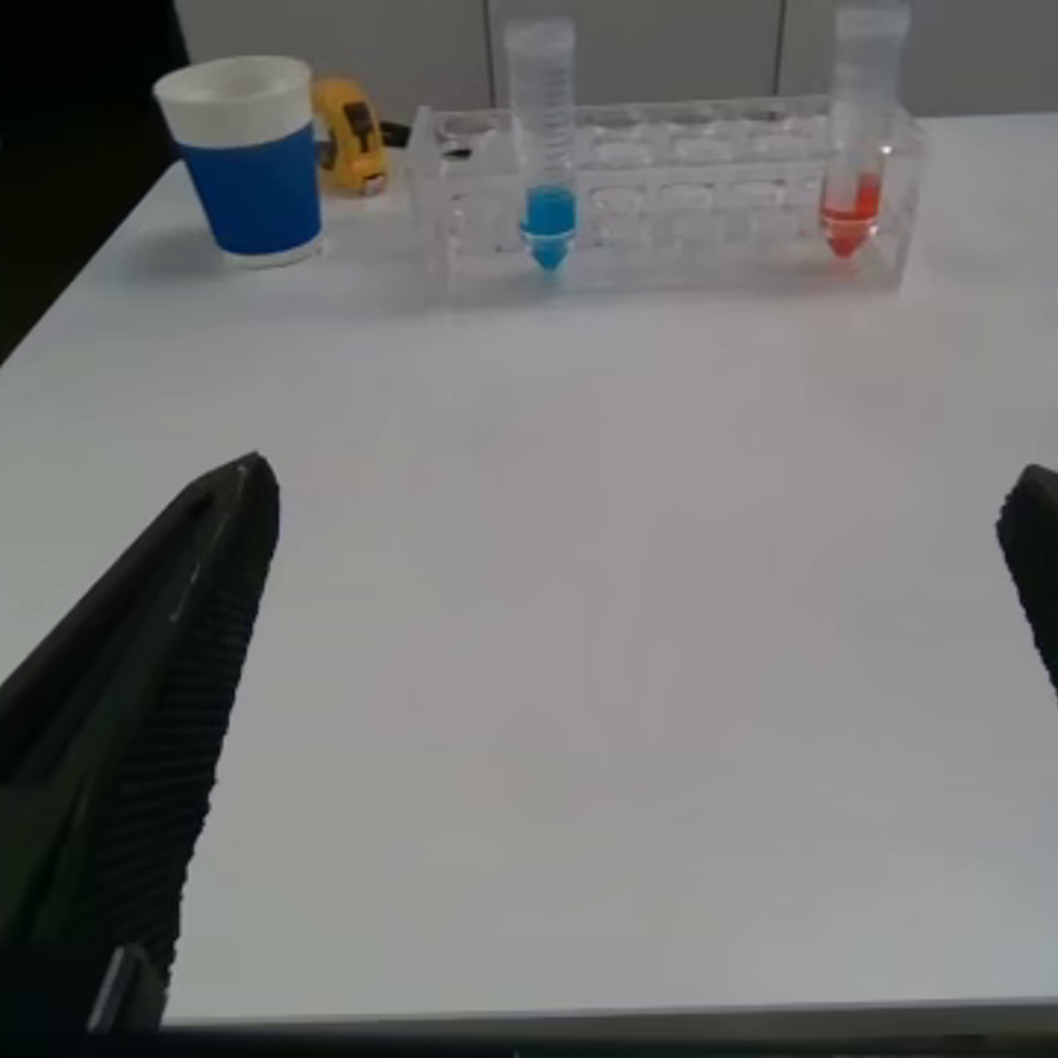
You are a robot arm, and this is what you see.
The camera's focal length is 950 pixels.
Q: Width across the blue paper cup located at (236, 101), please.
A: 2.5 inches.
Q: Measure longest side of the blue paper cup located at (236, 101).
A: 4.2 inches.
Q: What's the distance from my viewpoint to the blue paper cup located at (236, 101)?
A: 17.8 inches.
